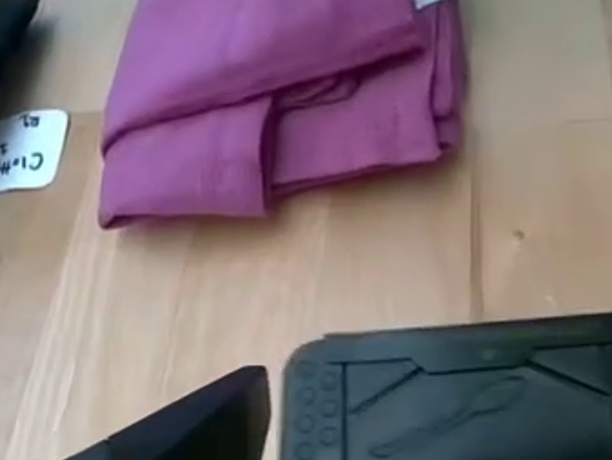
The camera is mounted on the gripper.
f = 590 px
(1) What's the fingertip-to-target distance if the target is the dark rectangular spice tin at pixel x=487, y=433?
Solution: It measures 3.1 centimeters.
